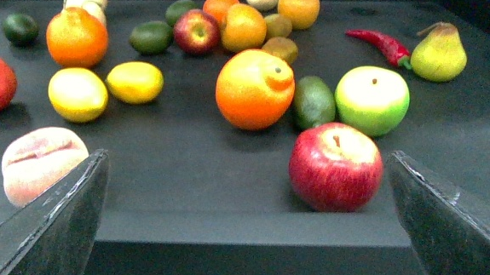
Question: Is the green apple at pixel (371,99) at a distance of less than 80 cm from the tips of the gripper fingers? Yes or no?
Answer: yes

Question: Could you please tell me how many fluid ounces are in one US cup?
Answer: 8 US fluid ounces

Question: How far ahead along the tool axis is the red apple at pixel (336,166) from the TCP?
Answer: around 14 cm

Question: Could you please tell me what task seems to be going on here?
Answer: A gripper seems to be getting ready to pick up one of the items spread on the table.

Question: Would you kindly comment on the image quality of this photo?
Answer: The image is somewhat soft and low in detail, with bright highlights on some of the items.

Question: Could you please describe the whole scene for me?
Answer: Many colorful fruits and vegetables, or replicas of them, are spread across a dark tabletop, including apples, lemons, orange fruits, a pear and a red chili pepper. Two gripper fingers reach in from the lower left and lower right corners.

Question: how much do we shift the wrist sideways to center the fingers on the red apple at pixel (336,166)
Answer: right by 9 cm

